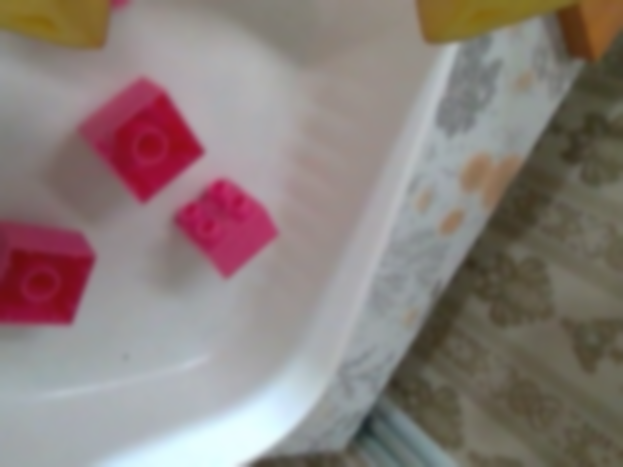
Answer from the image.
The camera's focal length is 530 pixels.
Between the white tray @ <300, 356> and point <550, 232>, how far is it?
roughly 30.4 centimeters
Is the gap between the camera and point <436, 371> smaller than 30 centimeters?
no
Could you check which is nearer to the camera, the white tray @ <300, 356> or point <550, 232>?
the white tray @ <300, 356>
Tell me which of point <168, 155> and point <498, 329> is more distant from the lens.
point <498, 329>
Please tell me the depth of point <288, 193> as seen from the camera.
roughly 25.7 centimeters
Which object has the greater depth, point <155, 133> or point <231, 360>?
point <231, 360>
